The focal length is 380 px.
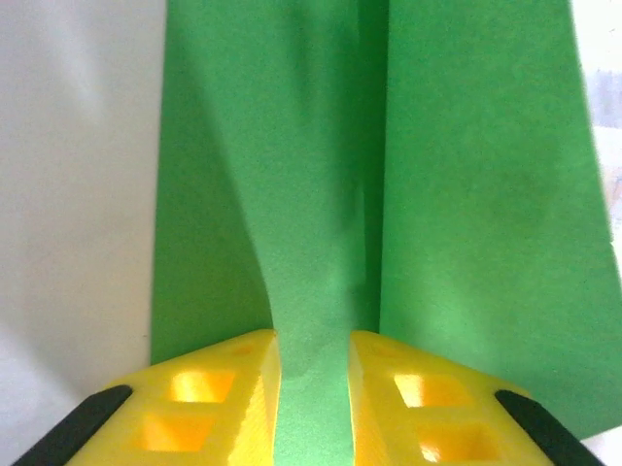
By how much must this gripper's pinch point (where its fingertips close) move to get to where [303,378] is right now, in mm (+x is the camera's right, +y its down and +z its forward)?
(-3, 10, 6)

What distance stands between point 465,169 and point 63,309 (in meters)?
0.075

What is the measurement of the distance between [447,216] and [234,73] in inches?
1.97

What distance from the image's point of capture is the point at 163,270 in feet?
0.227

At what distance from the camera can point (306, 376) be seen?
0.102m

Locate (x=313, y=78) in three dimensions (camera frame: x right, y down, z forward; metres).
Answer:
(0.001, -0.031, 0.077)

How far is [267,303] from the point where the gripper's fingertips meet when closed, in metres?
0.019

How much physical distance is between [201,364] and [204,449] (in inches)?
0.93

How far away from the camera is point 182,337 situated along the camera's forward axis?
0.249 ft

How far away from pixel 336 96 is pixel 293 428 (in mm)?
88

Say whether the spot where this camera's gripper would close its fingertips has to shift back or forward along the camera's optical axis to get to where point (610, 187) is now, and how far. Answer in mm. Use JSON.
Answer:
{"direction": "forward", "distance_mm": 134}

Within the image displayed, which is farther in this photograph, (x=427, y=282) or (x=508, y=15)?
(x=427, y=282)

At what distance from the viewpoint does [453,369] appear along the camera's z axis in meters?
0.070

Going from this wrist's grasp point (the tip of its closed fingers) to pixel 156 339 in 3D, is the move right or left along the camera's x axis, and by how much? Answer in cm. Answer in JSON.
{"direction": "left", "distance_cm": 3.0}

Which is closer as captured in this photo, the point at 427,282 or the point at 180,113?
the point at 180,113

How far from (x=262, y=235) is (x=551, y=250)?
5.4 centimetres

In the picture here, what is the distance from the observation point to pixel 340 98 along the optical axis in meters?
0.082

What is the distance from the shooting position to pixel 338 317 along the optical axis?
0.102 metres

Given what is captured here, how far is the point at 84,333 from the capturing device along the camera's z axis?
0.209ft

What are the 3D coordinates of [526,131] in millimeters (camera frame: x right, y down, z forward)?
(37, -17, 64)

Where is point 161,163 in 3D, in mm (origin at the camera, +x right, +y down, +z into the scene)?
(-25, -11, 63)

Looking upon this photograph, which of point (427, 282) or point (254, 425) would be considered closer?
point (254, 425)

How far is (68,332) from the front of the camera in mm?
62

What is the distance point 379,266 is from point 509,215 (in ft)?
0.140

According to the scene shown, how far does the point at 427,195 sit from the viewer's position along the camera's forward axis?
82 millimetres
